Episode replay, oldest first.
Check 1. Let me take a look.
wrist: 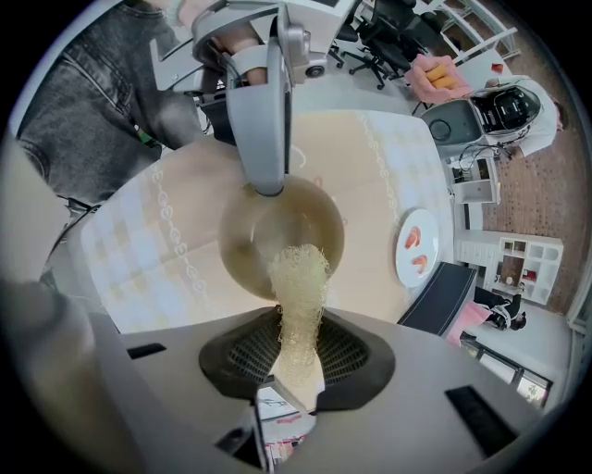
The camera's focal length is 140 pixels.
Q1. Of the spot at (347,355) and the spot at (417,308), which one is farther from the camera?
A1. The spot at (417,308)

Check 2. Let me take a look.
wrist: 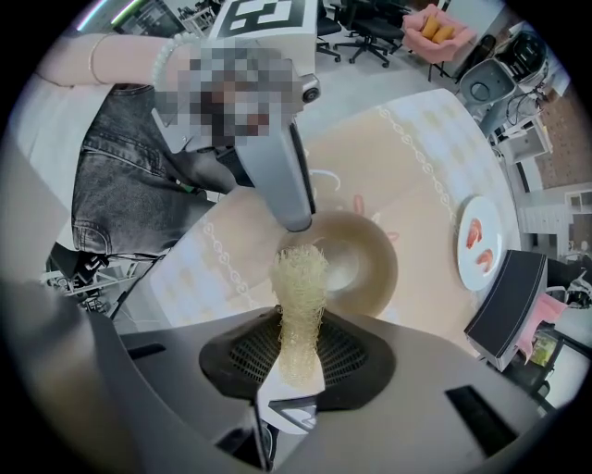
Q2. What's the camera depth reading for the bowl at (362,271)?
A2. Around 153 millimeters

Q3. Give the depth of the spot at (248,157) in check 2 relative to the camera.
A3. Around 76 millimeters

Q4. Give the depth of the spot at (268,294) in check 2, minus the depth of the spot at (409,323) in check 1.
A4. -39 millimeters

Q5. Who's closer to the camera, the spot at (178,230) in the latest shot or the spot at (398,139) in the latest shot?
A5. The spot at (398,139) in the latest shot

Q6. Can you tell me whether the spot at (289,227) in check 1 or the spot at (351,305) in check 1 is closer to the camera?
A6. The spot at (289,227) in check 1

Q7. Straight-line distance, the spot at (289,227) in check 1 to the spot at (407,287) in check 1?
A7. Around 269 millimeters

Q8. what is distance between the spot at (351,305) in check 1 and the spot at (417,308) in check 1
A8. Around 181 millimeters

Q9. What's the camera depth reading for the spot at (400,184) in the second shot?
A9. Around 152 millimeters

